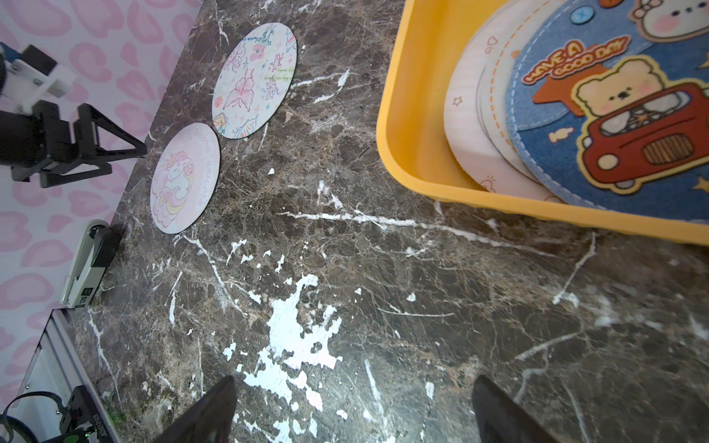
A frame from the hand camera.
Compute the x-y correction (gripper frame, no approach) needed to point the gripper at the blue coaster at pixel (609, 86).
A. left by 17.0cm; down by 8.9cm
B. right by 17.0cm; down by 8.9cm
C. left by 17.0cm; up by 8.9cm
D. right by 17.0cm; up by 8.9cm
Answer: D.
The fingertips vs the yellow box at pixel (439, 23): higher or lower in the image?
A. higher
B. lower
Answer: B.
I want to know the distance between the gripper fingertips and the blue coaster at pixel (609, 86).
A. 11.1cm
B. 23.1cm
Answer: B.
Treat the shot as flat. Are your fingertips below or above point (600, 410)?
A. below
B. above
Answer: B.
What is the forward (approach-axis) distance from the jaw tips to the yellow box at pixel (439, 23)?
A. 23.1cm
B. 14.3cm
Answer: A.
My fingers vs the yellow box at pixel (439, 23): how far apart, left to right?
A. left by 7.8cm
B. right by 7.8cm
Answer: B.
